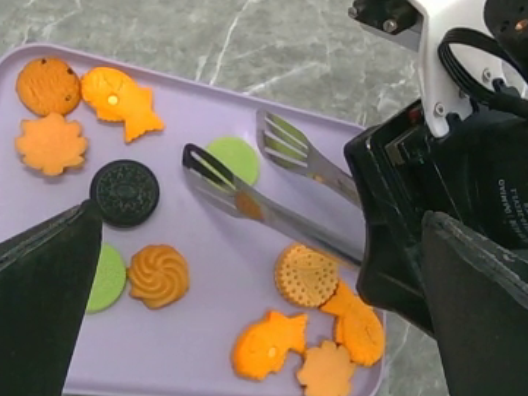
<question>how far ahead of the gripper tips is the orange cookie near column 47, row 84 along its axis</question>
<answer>Around 19.8 centimetres.</answer>
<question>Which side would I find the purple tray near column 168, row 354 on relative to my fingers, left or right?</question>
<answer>Left.</answer>
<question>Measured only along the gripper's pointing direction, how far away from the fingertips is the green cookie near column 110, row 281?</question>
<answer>Around 8.7 centimetres.</answer>
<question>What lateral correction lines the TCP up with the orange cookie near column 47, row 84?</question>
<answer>Left by 15.5 centimetres.</answer>
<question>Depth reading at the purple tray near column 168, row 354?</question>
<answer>Around 37.5 centimetres.</answer>
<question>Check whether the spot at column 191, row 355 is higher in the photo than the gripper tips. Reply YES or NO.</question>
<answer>NO.</answer>
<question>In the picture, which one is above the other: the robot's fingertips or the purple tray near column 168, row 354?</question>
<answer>The robot's fingertips.</answer>
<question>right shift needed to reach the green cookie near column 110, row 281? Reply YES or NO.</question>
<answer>NO.</answer>
